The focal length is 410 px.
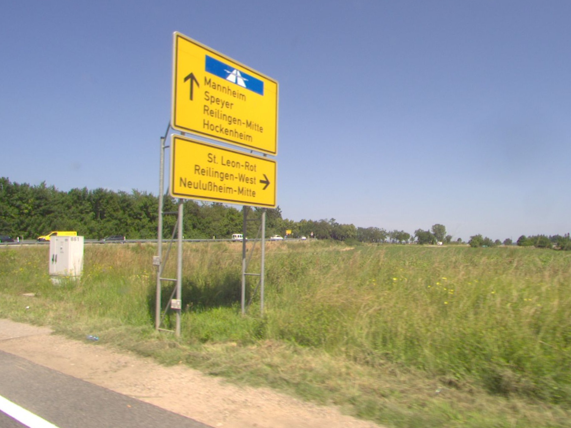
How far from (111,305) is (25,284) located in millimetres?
6358

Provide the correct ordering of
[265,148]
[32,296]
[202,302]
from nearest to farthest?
[265,148] < [202,302] < [32,296]

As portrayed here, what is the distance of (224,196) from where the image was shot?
23.0 ft

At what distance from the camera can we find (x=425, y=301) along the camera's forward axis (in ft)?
23.4

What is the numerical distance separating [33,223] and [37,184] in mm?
7919

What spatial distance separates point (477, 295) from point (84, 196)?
87.1 meters

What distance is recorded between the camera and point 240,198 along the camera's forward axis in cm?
730

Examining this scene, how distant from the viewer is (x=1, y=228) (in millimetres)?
69544

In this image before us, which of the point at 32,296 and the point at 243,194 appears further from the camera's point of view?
the point at 32,296

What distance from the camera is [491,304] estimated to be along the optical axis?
6060 millimetres

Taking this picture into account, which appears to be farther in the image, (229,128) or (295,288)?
(295,288)

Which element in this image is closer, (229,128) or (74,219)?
(229,128)

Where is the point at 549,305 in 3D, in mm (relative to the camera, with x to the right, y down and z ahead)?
(3680, 1228, 5382)

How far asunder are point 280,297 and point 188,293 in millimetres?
1894

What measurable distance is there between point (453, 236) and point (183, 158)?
510cm

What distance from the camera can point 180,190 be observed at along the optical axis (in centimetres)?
639

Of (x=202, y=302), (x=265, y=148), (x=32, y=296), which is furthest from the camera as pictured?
(x=32, y=296)

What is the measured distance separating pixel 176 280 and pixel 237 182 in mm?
2637

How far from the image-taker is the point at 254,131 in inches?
300

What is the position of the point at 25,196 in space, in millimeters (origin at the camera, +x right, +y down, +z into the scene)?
(-42244, -2582, 73521)

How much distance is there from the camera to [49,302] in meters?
9.83

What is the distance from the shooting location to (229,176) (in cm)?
715

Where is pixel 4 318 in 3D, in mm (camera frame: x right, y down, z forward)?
(-4977, 1808, 7981)
